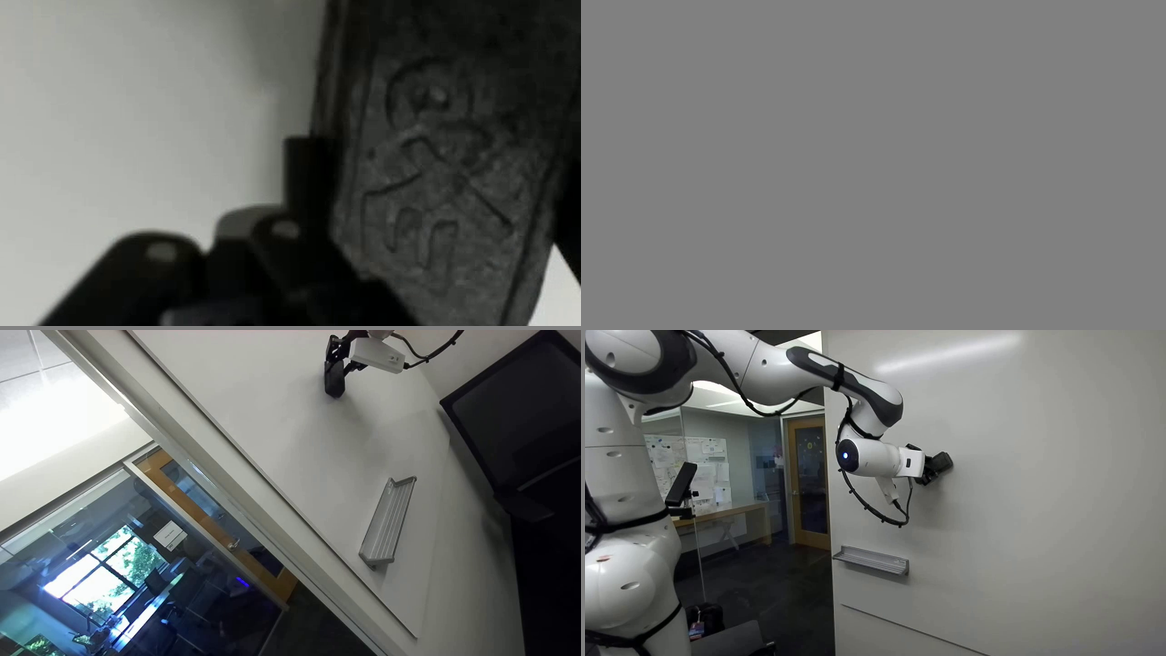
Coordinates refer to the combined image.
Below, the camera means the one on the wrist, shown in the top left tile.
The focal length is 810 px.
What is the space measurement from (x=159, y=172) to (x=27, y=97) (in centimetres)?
3.6

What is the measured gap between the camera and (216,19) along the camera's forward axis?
174 mm

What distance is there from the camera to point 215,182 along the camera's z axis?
0.20 m

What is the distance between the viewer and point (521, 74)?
141 mm

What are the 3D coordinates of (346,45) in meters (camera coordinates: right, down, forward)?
(0.010, -0.021, 0.141)

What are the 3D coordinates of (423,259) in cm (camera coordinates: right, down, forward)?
(2.6, 1.9, 16.3)

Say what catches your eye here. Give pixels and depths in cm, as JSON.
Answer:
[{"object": "duster", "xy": [485, 19], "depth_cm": 13.6}]

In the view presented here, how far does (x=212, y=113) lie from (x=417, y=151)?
57mm

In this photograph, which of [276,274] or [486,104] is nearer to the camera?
[276,274]

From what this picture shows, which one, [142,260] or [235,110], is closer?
[142,260]

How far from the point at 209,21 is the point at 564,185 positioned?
8.0cm

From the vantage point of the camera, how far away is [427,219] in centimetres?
15.8

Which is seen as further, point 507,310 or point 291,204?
point 507,310

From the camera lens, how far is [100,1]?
0.564 feet

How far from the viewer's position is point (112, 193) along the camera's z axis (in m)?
0.20

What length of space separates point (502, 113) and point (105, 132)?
0.309 ft

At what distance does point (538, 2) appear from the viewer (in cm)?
13.4

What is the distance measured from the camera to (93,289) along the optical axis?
0.11 m
